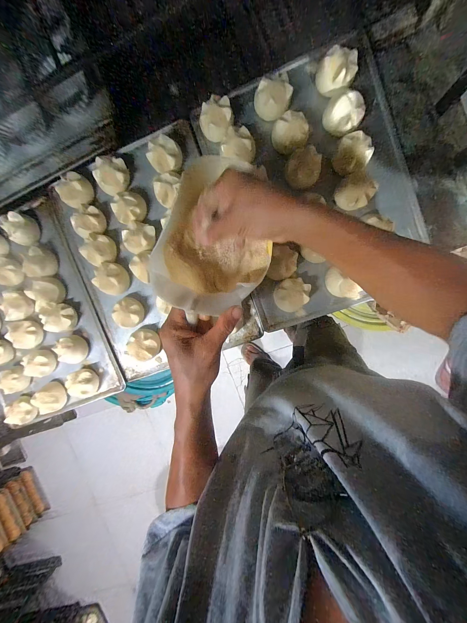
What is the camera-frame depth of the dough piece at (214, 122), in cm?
42.8
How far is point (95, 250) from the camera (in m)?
0.454
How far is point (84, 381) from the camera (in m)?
0.490
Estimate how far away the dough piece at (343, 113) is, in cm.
40.6
